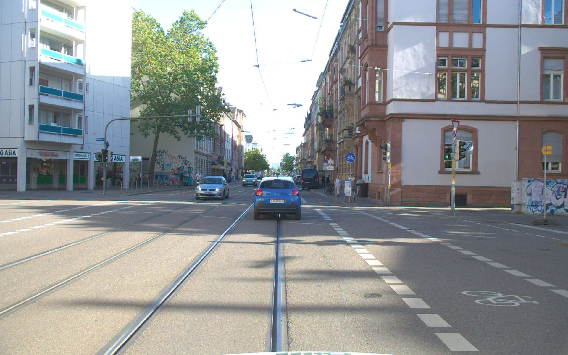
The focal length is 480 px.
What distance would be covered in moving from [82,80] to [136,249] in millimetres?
36152

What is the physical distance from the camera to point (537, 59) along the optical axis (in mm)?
26601

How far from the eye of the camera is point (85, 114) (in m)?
40.1

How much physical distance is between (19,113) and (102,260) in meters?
33.0

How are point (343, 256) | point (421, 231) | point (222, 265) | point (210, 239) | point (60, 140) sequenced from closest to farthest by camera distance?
point (222, 265), point (343, 256), point (210, 239), point (421, 231), point (60, 140)

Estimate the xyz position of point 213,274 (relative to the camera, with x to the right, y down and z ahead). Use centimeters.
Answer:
(-118, 149, 750)

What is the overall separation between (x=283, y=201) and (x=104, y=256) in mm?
8171

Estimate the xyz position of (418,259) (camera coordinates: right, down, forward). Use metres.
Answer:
(2.42, 1.50, 8.92)

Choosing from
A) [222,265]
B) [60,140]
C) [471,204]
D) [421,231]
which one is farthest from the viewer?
[60,140]

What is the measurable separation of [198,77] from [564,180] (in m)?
40.7

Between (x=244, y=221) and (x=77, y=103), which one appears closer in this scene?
(x=244, y=221)

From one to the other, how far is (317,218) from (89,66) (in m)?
32.7

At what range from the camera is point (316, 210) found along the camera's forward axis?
2181 cm

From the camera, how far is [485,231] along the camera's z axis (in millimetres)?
14410

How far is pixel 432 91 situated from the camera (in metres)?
26.6

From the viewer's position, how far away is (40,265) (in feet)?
26.1

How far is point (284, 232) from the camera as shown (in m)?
13.2

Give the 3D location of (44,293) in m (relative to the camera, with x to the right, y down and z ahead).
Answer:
(-3.20, 1.48, 6.25)

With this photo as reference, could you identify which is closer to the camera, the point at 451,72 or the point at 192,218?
the point at 192,218

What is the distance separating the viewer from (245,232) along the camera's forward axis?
13.0m

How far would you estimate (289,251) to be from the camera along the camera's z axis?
9778 mm

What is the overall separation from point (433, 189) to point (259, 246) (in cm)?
1828

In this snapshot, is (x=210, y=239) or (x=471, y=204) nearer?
(x=210, y=239)
